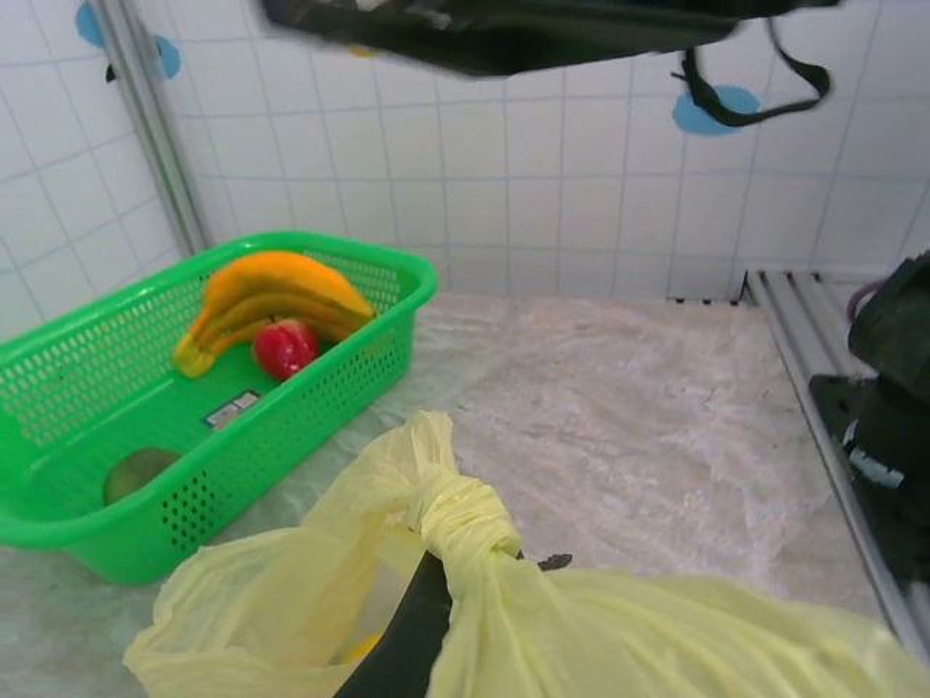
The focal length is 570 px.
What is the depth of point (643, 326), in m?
0.593
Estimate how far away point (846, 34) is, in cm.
53.5
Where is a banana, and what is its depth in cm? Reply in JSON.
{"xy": [259, 290], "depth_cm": 55.0}
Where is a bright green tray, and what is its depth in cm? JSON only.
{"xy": [92, 388], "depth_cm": 50.1}
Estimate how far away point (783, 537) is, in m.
0.369
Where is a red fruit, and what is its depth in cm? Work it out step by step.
Position in the image: (285, 348)
Edge pixels: (259, 364), (310, 330)
Apparent size = √((310 − 259)² + (364 − 330)²) = 61 px
Real size ≈ 5.6 cm
Depth = focal length × real size / apparent size = 570 × 5.6 / 61 = 52.3 cm
